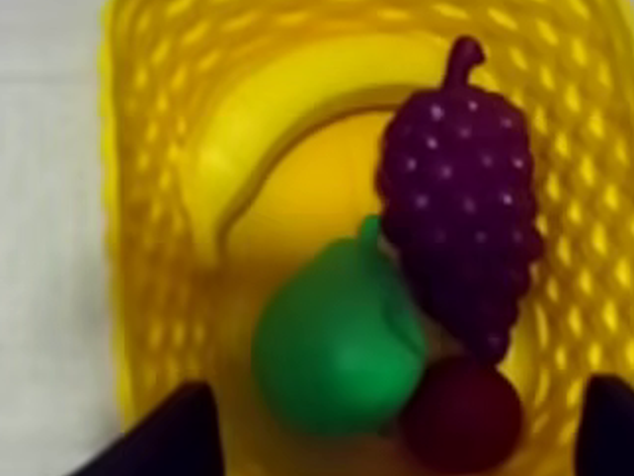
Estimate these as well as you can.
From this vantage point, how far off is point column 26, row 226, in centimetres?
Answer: Depth: 31.7 cm.
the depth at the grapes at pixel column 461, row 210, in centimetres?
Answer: Approximately 27.9 cm.
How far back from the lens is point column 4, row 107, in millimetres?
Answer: It's about 326 mm away.
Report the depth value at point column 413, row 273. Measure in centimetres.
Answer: Its depth is about 28.9 cm.
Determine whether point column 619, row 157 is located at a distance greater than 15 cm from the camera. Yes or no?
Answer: yes
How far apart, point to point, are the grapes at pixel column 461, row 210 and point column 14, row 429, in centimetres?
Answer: The distance is about 20.4 cm.
